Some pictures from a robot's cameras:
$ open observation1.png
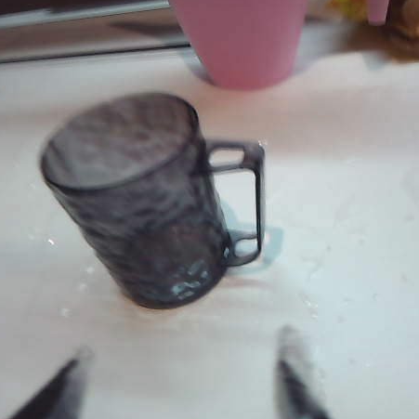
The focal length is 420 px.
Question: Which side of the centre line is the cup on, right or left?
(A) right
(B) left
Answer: B

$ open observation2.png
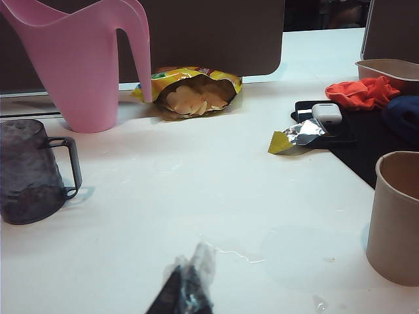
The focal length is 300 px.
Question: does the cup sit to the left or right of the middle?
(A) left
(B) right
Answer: B

